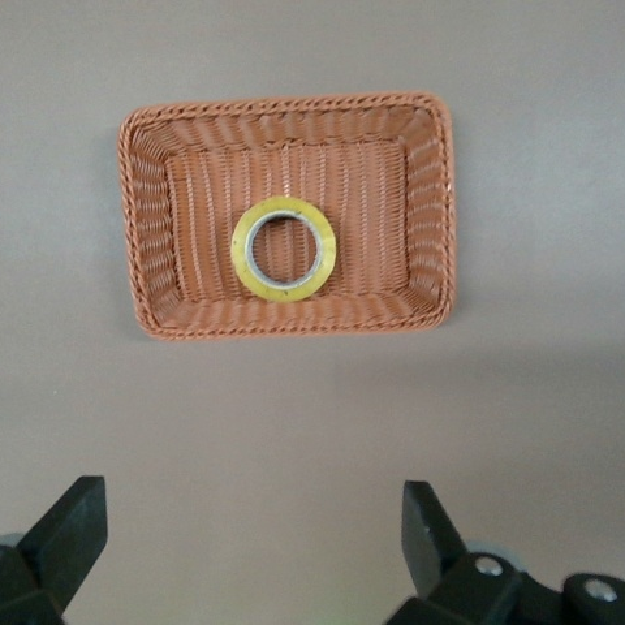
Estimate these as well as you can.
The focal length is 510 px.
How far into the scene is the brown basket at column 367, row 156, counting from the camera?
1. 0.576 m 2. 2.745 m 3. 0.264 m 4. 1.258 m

1

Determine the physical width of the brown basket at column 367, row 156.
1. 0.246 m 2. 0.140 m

1

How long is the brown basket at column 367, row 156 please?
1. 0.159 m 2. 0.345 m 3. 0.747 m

2

